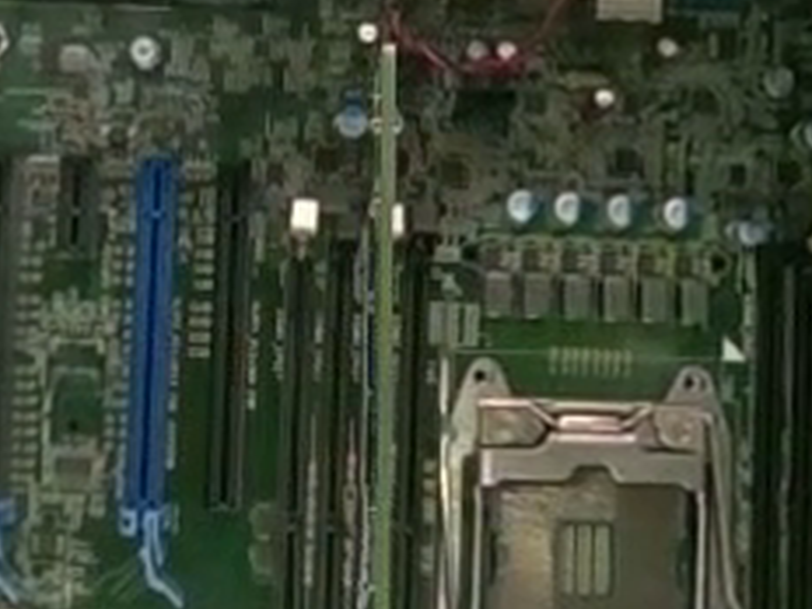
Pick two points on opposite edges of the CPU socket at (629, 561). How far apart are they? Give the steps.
Real span ~ 7.6 cm
Edge pixels: (443, 556), (734, 564)
Span in pixels = sqrt((734 - 443)**2 + (564 - 556)**2) = 291 px
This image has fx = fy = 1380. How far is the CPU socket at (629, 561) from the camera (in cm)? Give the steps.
Depth = focal length * real span / span in pixels = 1380 * 7.6 / 291 = 36.0 cm
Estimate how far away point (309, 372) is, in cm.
36.1
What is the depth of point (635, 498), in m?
0.360
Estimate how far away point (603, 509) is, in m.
0.360
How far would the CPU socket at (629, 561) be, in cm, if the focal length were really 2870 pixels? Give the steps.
Depth = focal length * real span / span in pixels = 2870 * 7.6 / 291 = 75.0 cm
